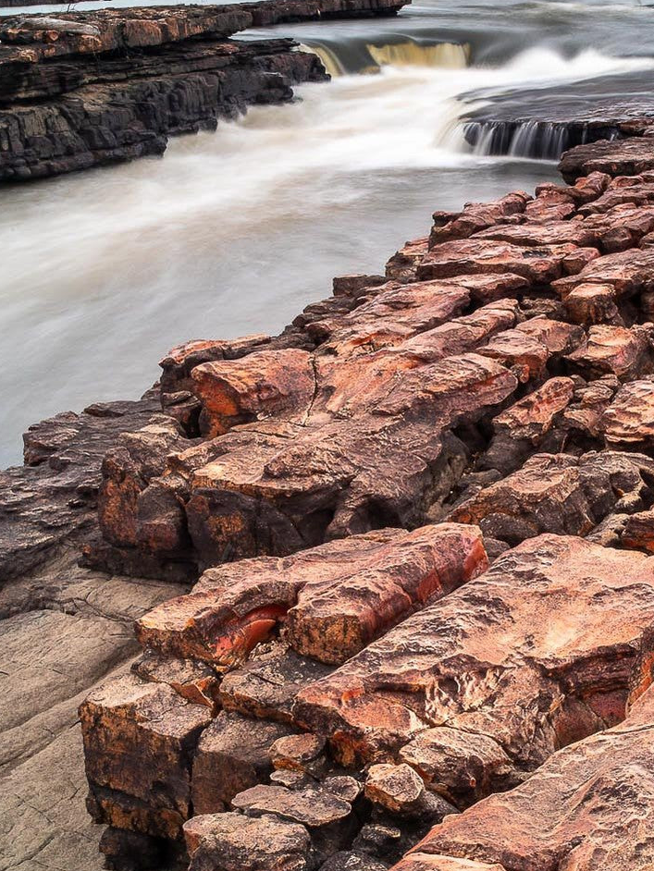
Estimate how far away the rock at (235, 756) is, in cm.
318.2
